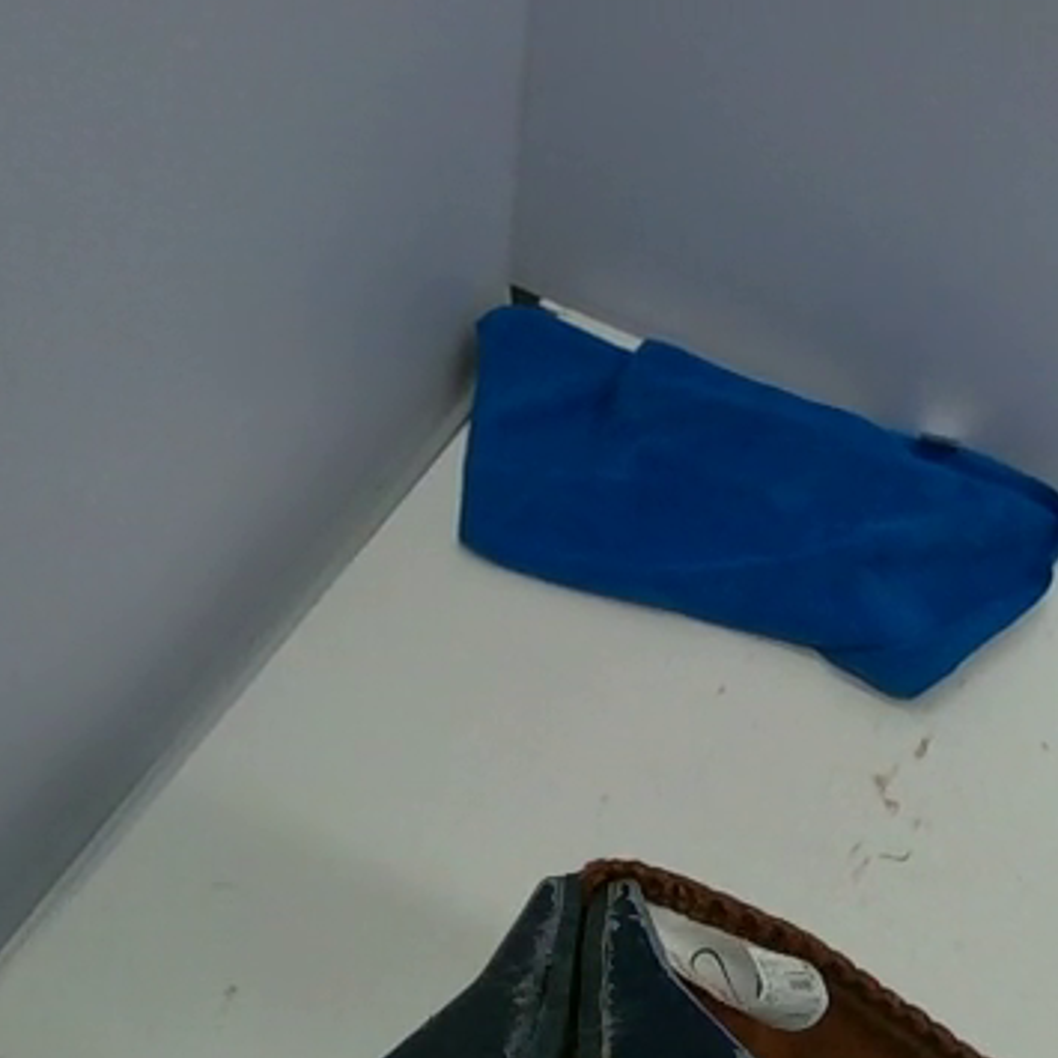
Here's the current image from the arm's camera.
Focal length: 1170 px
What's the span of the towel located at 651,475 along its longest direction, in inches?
12.9 inches
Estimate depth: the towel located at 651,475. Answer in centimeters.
64.5 centimeters
